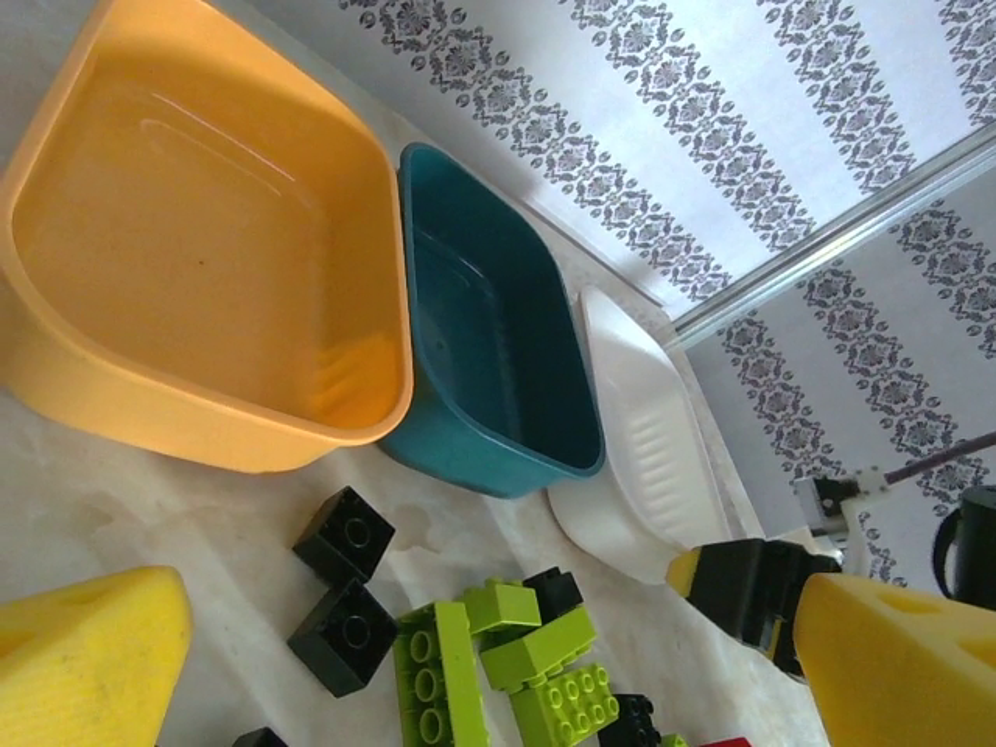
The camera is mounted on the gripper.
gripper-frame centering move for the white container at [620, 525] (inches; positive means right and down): (3, 7)
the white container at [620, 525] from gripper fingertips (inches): 13
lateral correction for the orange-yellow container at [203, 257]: left
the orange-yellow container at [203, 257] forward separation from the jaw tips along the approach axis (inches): 9
